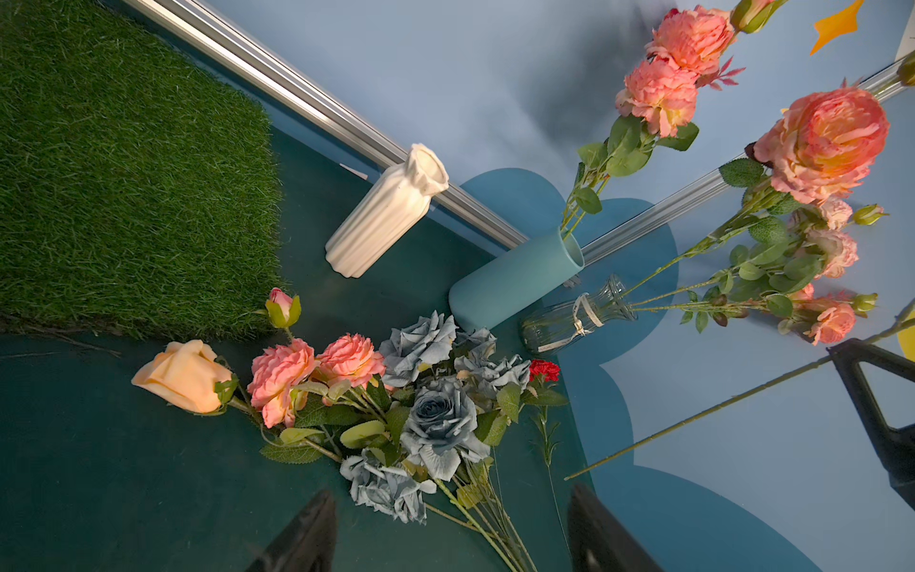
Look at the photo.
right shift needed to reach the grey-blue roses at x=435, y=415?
no
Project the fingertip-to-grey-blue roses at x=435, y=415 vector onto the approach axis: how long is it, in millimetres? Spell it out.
one hundred sixty-nine millimetres
